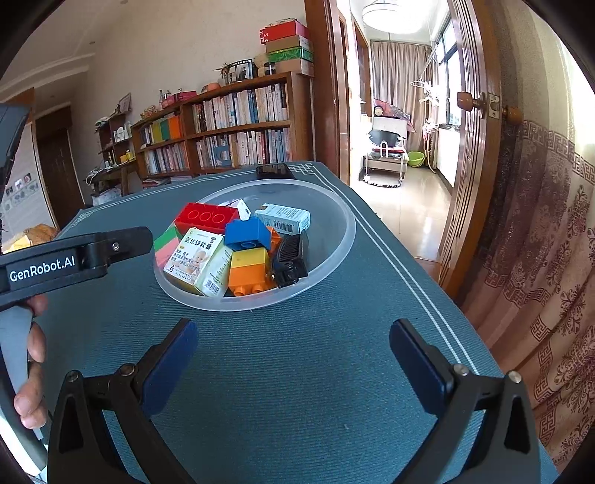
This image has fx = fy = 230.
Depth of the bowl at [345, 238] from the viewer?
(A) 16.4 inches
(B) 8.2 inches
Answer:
B
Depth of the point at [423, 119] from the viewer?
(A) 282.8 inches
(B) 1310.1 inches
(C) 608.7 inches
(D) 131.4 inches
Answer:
D
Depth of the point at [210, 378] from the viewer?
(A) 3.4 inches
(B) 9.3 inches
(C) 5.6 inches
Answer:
C
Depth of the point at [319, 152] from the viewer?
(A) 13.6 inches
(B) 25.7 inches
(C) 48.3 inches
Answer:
C
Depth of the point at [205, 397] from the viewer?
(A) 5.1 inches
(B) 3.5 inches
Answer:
A
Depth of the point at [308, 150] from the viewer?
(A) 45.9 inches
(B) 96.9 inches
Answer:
A
